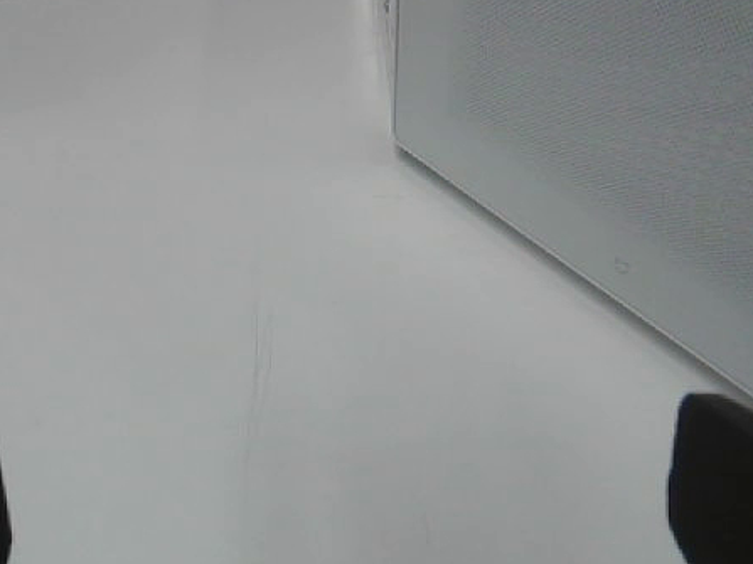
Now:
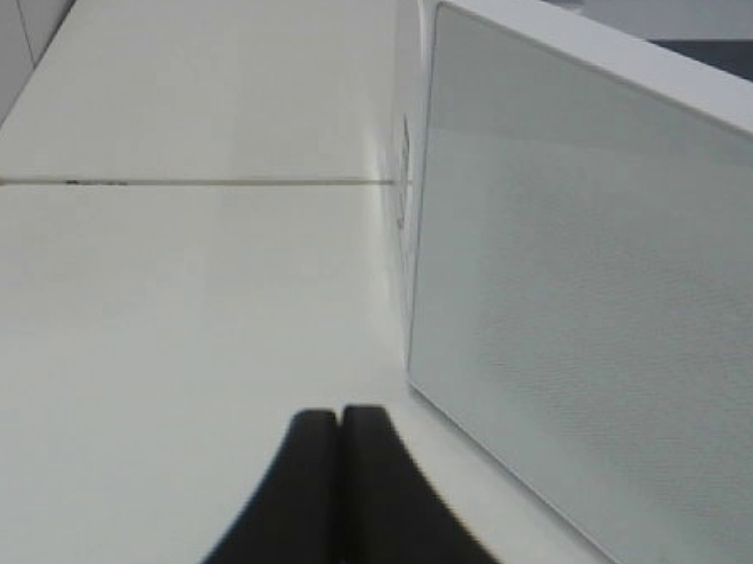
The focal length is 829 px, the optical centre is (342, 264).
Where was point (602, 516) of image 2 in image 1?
[567, 237]
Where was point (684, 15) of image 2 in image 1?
out of view
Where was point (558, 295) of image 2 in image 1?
[525, 23]
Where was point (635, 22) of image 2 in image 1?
out of view
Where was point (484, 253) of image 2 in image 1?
out of view
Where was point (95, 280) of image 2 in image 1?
[96, 72]
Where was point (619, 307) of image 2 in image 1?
[578, 22]
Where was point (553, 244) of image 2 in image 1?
out of view
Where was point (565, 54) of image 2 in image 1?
out of view
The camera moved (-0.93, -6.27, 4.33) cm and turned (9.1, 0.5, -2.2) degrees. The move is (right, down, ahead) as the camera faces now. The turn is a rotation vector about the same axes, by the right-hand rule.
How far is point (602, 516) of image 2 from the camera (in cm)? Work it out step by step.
In image 1: (567, 237)
Lens distortion: small
With the camera's turn undone = (567, 237) rotated by (-9.1, -0.5, 2.2) degrees = (559, 378)
Parallax in y = 378 − 516 = -138 px
Pixels from centre = 378 − 264 = 114 px
Depth = (focal length × move down − pixels from centre × move ahead) ÷ parallax = (829 × (-6.27) − 114 × 4.33) ÷ (-138) = (-5197.83 − 493.62) ÷ (-138) = -5691.45 ÷ (-138) = 41.2 cm
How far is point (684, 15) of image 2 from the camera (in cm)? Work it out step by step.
In image 1: out of view, so can't triangulate
Depth ≈ 39.3 cm
